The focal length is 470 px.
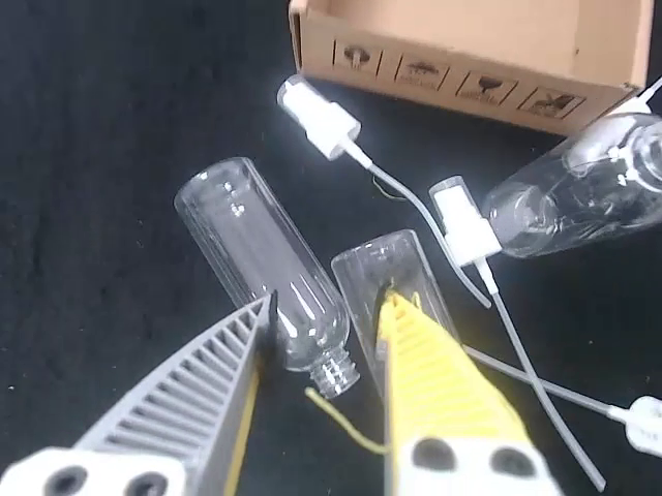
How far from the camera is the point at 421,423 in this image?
0.09 m

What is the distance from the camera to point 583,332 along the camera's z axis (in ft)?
0.78

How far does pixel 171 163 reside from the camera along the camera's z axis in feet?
0.84

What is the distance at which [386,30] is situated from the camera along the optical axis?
27.1 centimetres

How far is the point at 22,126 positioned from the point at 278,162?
144mm

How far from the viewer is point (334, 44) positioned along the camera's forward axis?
22.5 centimetres

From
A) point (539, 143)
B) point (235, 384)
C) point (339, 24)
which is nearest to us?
point (235, 384)

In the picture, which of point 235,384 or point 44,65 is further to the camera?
point 44,65

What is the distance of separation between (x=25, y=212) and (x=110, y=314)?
0.07 metres

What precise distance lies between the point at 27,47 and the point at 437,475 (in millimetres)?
311

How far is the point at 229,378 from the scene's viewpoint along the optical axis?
10.0cm

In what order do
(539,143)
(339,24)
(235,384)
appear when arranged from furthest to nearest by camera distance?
(539,143) > (339,24) > (235,384)

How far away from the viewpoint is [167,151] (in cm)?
25.6

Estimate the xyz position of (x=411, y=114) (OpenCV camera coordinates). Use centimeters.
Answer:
(5.2, -7.2, 26.2)

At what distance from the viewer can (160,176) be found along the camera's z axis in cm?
25.3

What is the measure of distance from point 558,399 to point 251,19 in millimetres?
263

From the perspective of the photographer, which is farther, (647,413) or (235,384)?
(647,413)

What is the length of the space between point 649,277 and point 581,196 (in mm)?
105

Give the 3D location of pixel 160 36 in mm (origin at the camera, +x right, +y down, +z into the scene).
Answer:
(-91, -120, 273)

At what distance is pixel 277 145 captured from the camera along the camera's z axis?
258mm

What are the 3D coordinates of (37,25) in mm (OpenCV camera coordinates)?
(-165, -128, 275)

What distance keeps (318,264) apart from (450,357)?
0.12 meters
